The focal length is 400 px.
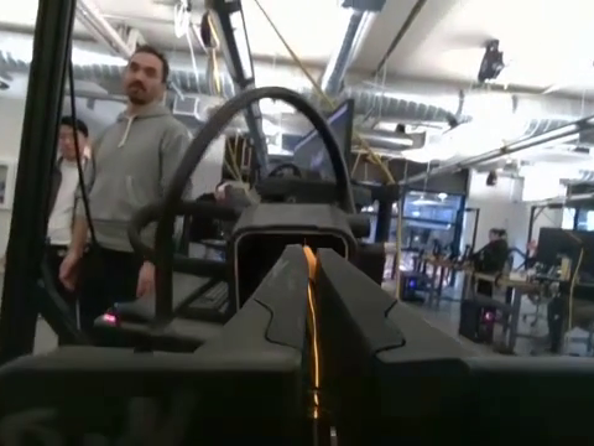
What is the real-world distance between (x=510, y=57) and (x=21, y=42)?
472.3 cm

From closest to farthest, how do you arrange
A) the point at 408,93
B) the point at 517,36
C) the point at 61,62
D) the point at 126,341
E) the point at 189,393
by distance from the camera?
1. the point at 189,393
2. the point at 61,62
3. the point at 126,341
4. the point at 517,36
5. the point at 408,93

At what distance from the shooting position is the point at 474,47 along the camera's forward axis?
3601 mm

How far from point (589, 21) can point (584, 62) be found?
24.48 inches

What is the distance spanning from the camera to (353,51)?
10.963 ft

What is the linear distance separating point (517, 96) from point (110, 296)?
438.9 cm

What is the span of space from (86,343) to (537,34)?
13.033 ft

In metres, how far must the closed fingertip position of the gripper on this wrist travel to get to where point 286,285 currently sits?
0.029

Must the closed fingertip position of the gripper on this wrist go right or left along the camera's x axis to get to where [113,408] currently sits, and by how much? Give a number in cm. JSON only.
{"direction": "left", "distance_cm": 2.2}

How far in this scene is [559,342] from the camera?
4048 mm

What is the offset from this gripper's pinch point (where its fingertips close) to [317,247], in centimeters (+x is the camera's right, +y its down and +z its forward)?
(0.2, -0.9, 5.2)

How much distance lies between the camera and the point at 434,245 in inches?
204.67

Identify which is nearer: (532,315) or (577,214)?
(532,315)

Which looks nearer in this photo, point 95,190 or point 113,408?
point 113,408

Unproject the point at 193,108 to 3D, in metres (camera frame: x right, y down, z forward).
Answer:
(-1.216, -1.343, 4.652)

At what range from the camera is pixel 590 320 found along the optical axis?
12.964 feet

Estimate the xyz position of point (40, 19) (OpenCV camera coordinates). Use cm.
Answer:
(-33.4, -26.5, 50.2)

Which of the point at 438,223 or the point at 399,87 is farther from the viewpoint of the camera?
the point at 438,223

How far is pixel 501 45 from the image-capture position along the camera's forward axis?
3.542 meters

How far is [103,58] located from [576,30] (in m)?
4.317

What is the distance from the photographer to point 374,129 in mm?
5096

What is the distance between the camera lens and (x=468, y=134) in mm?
4690

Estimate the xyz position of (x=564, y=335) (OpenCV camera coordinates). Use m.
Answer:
(2.640, 1.106, 4.033)

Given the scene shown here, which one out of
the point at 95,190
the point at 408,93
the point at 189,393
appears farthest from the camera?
the point at 408,93

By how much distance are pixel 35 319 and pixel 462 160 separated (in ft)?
17.202

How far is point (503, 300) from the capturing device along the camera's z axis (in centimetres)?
467.8

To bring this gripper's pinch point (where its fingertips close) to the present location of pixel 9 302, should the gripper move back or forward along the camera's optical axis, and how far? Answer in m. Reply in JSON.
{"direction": "forward", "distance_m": 0.392}
